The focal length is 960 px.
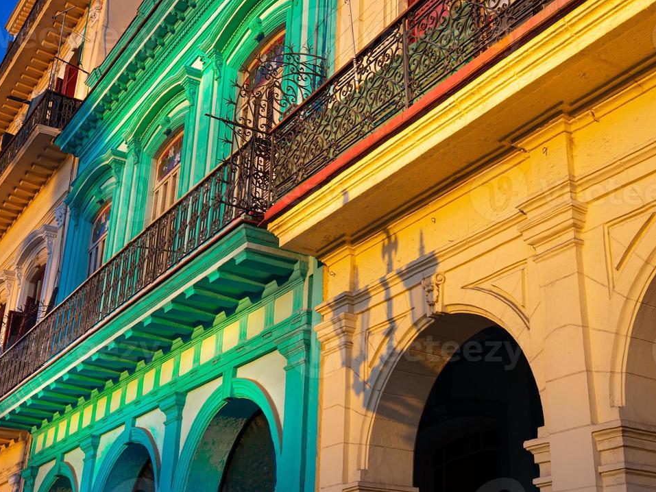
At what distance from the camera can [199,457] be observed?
1013cm

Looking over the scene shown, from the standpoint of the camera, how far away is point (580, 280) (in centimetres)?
586

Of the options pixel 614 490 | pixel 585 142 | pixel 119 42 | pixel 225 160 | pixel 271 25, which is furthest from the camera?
pixel 119 42

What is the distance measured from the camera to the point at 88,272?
609 inches

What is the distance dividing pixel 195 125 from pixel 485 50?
650cm

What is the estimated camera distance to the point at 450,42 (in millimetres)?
6938

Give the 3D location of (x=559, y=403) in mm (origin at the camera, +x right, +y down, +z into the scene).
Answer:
(1385, 940, 5716)

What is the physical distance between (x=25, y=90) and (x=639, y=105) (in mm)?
19285

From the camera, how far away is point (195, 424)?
1019 centimetres

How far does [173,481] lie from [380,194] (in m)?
4.44

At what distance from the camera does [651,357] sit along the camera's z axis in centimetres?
558

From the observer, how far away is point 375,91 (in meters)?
7.66

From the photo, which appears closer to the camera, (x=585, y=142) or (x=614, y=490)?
(x=614, y=490)

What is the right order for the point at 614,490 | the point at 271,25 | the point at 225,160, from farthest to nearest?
1. the point at 271,25
2. the point at 225,160
3. the point at 614,490

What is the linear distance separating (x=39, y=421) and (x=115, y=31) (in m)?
7.63

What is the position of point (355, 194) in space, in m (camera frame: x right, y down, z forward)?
(0.22, -0.40, 7.53)

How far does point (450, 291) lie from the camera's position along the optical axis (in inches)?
280

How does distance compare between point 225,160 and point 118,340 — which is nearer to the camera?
point 225,160

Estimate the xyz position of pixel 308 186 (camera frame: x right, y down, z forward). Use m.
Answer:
(-0.16, -0.50, 7.97)

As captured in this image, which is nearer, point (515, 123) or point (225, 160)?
point (515, 123)

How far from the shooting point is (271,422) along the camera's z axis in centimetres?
885

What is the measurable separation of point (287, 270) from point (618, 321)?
161 inches

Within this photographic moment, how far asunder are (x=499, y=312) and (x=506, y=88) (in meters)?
1.54
